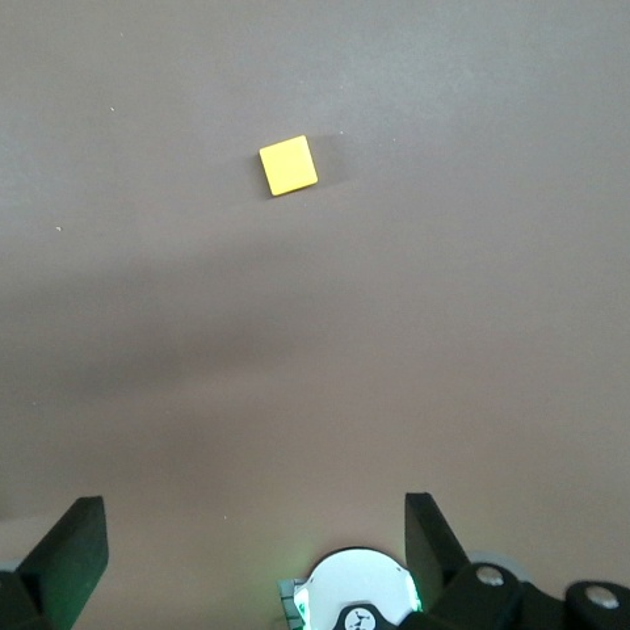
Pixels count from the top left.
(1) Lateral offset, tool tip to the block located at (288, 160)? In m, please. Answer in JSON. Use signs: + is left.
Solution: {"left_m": -0.013}
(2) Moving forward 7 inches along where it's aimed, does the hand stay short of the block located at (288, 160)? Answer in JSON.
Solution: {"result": true}
